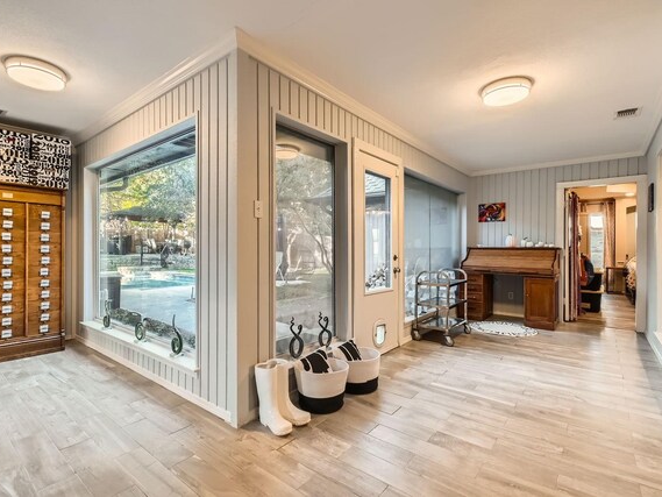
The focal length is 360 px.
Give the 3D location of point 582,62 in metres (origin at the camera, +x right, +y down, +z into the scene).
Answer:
(1.82, -1.35, 2.66)

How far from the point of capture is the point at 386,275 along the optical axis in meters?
3.96

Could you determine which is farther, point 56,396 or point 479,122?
point 479,122

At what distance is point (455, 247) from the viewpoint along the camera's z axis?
6.25 m

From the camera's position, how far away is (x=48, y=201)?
12.8ft

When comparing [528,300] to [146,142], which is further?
[528,300]

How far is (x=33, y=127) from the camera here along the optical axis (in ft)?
12.7

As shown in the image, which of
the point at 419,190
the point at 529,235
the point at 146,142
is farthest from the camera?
the point at 529,235

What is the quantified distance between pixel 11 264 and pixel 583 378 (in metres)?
5.66

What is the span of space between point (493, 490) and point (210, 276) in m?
2.03

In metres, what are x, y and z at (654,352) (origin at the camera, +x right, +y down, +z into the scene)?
(3.50, 1.12, 4.00)

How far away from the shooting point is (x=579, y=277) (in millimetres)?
6067

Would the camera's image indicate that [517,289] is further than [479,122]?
Yes

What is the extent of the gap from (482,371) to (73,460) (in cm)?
315

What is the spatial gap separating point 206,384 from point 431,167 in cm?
395

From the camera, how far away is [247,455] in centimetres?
196

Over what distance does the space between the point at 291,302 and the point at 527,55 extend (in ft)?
8.21

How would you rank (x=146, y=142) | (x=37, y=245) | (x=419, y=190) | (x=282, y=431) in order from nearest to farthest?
1. (x=282, y=431)
2. (x=146, y=142)
3. (x=37, y=245)
4. (x=419, y=190)

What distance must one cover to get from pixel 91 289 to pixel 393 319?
3.52 metres

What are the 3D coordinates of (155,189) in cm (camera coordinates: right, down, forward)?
(-173, -58, 344)

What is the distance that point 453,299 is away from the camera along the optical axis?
16.8ft

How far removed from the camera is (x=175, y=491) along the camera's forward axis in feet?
5.46

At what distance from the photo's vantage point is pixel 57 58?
2465 millimetres
